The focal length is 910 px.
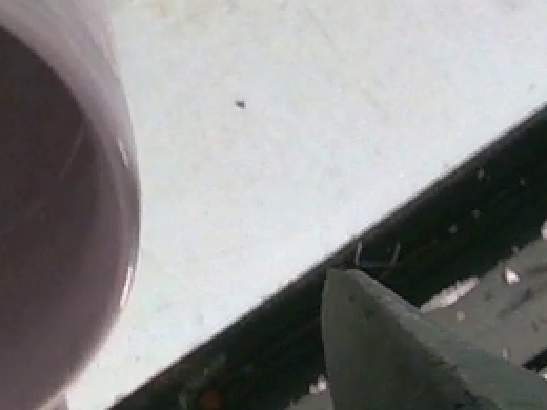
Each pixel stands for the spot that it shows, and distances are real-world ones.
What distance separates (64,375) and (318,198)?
0.389 feet

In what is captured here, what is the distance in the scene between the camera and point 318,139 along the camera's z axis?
242 millimetres

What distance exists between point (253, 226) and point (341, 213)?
0.082 ft

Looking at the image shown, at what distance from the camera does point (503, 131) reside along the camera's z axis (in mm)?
257

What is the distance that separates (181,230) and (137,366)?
0.04m

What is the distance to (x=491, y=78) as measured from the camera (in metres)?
0.25

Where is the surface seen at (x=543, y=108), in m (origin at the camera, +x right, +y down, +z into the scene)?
(0.074, -0.027, 0.266)

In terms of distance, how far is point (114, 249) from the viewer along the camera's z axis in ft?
0.47

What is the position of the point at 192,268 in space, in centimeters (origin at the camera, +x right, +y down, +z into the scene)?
(-2.3, 1.7, 24.9)

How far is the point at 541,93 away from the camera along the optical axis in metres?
0.26

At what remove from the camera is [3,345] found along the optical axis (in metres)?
0.17

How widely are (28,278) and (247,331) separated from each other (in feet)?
0.32

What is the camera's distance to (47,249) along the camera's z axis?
18.5 cm

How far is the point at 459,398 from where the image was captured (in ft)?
0.31

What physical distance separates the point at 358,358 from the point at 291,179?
0.12 m

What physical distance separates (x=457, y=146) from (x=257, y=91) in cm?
5.9

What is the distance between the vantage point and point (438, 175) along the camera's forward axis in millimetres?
258

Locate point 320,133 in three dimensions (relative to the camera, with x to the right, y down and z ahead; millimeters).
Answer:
(11, -19, 242)
